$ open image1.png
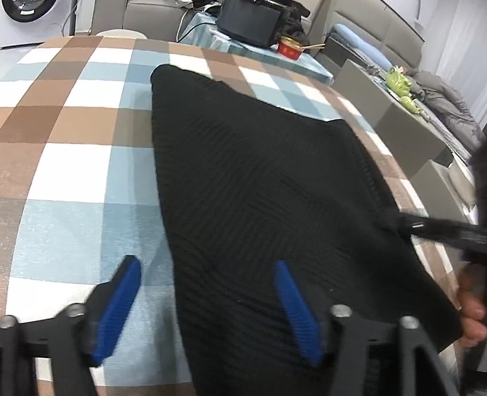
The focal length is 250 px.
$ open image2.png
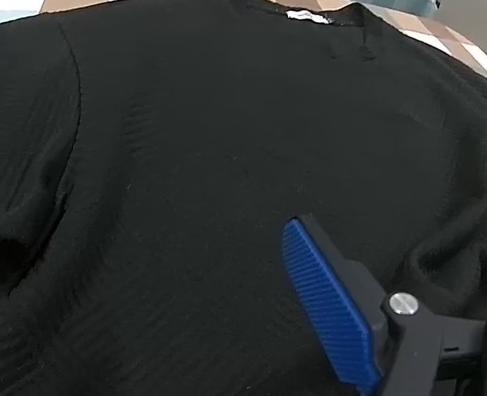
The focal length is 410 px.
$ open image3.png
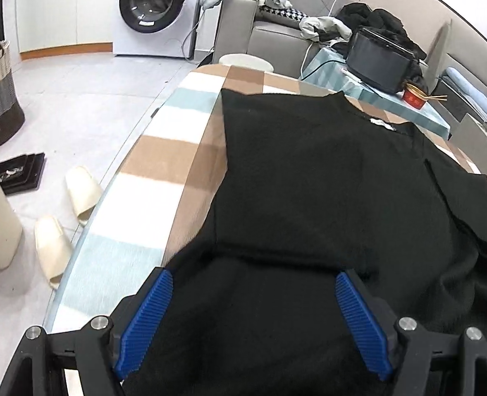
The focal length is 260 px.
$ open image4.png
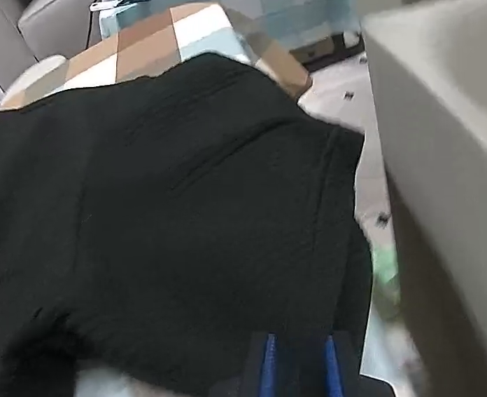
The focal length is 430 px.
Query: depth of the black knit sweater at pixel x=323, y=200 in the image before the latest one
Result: 238 mm.
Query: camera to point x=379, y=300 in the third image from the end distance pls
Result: 90 mm.
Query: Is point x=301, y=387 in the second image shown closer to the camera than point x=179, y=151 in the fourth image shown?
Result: Yes.
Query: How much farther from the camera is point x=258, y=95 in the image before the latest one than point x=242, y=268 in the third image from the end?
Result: 140 mm.
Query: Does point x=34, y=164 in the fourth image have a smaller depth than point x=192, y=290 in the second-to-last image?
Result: No.
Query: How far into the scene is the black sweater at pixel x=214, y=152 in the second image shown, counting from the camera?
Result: 259 mm.
